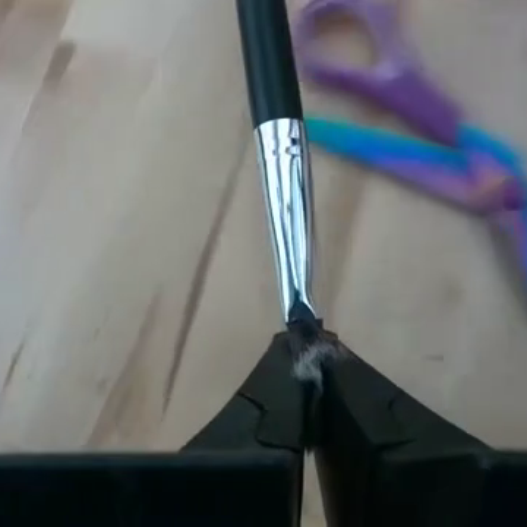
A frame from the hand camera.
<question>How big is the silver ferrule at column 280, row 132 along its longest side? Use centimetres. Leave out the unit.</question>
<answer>4.2</answer>
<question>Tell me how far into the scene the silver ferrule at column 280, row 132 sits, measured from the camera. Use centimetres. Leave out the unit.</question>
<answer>10.6</answer>
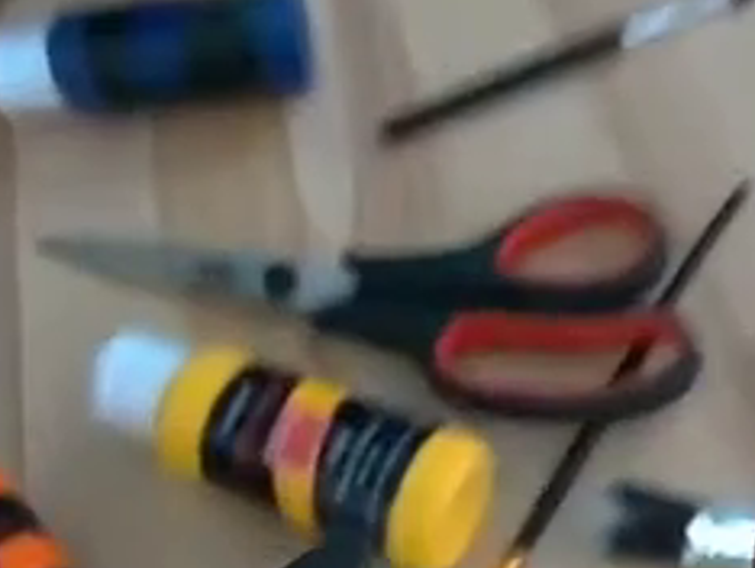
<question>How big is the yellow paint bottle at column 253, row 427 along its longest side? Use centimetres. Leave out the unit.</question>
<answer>10.2</answer>
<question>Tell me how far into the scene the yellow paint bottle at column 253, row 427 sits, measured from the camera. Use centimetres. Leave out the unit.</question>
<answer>24.3</answer>
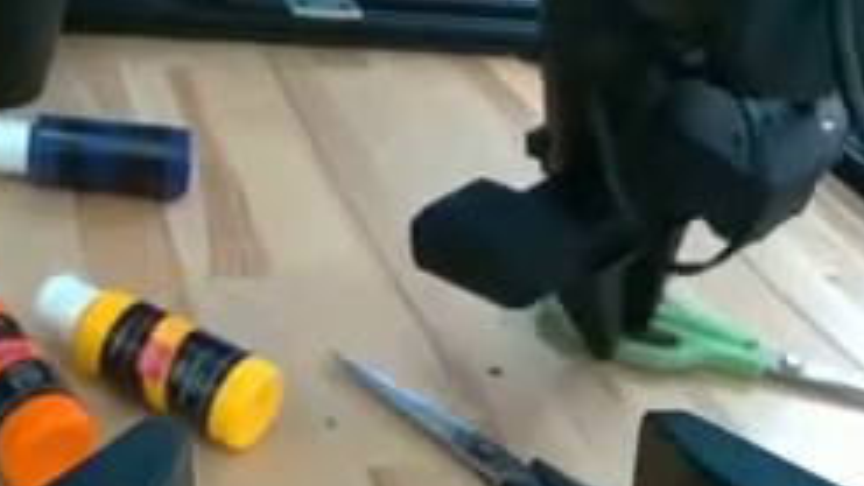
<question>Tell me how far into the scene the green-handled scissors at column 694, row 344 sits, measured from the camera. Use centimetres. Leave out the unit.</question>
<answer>52.4</answer>
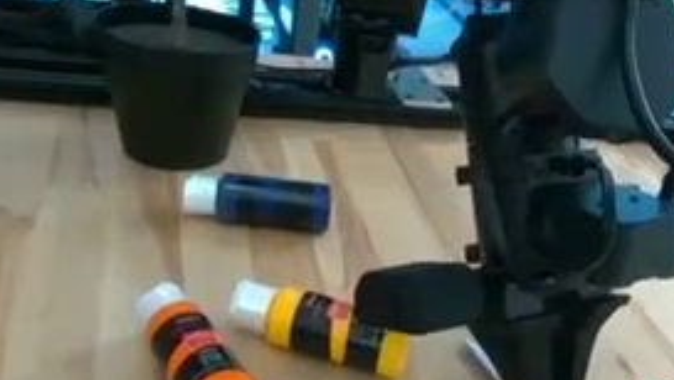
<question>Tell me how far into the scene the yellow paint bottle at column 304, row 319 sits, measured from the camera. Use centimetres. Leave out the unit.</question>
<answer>43.3</answer>
